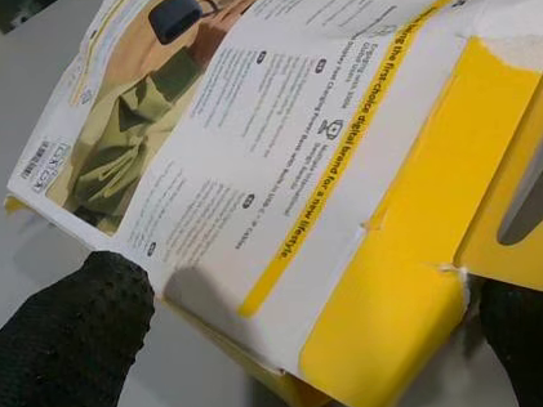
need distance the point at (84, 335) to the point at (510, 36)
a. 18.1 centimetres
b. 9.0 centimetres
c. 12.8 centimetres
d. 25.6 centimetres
b. 9.0 centimetres
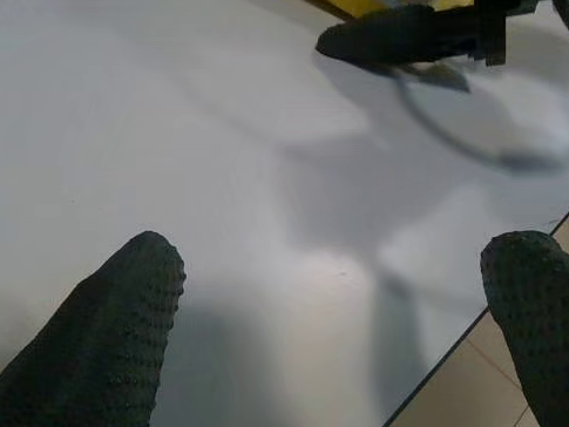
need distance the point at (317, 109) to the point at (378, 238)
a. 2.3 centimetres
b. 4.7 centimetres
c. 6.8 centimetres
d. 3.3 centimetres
c. 6.8 centimetres
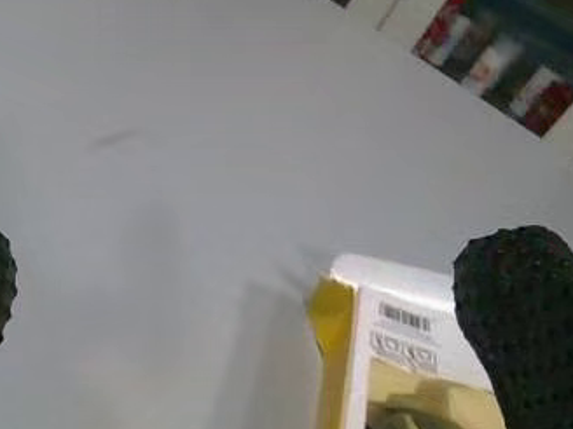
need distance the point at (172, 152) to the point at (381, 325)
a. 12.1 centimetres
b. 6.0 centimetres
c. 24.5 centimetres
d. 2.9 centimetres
a. 12.1 centimetres
